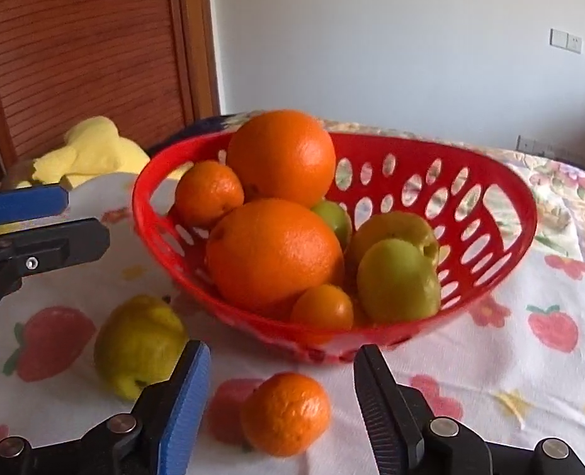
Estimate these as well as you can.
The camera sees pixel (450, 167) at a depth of 29 cm.
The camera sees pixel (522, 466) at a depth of 6 cm.
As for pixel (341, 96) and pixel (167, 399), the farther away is pixel (341, 96).
